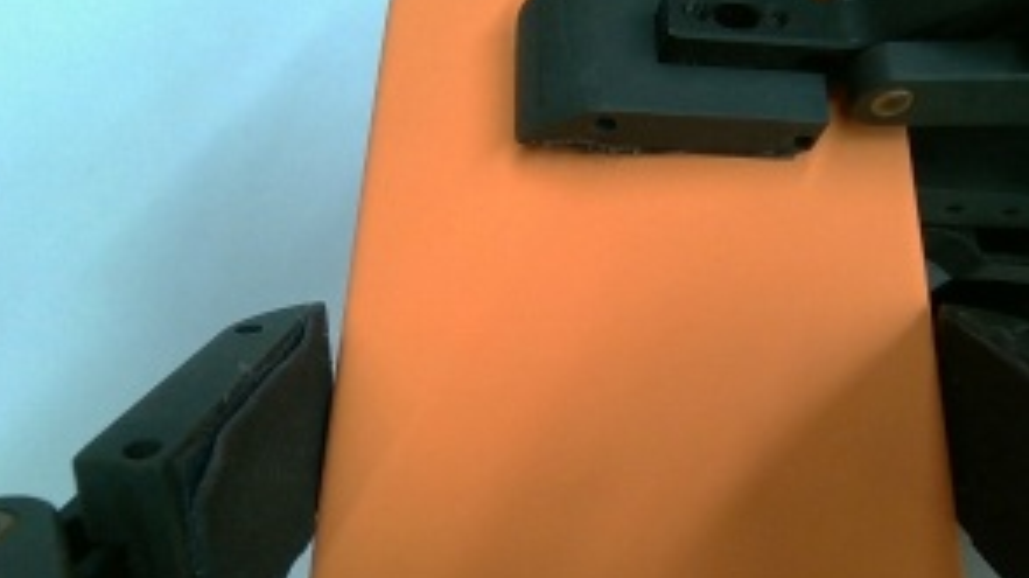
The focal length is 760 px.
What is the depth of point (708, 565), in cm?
8.0
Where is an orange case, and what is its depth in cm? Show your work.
Location: (638, 576)
Endpoints: (344, 350), (932, 350)
Span in pixels = 932 - 344 = 588 px
True span ~ 6.7 cm
Distance = focal length * true span / span in pixels = 760 * 6.7 / 588 = 8.7 cm
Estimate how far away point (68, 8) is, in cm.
17.9
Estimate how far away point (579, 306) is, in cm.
8.7
